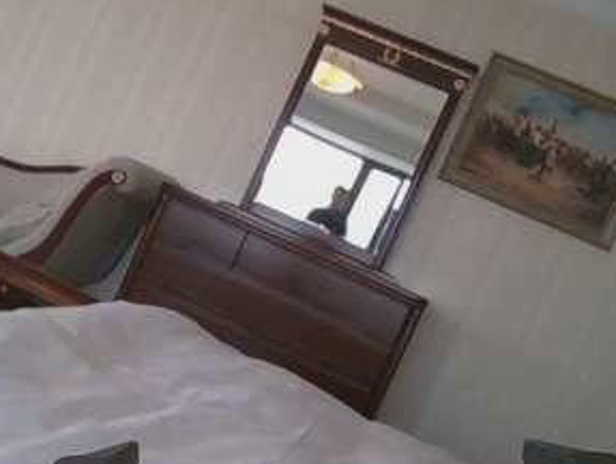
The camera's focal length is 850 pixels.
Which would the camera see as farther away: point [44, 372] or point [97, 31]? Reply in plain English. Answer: Of point [44, 372] and point [97, 31], the camera is farther from point [97, 31].
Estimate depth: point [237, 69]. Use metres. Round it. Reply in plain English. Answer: In camera coordinates, point [237, 69] has a depth of 3.8 meters.
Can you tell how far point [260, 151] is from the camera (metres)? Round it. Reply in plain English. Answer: Along the camera's viewing axis, point [260, 151] is 3.8 meters out.
